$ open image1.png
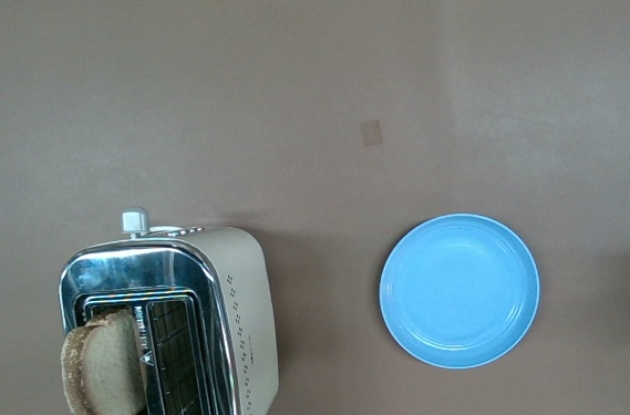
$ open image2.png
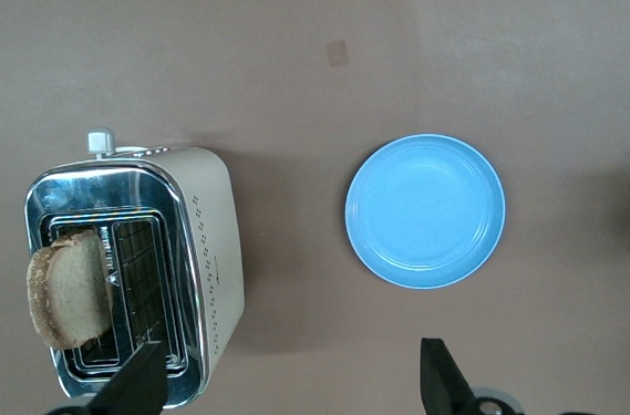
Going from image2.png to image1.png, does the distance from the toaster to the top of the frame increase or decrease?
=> increase
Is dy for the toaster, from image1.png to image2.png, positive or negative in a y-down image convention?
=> negative
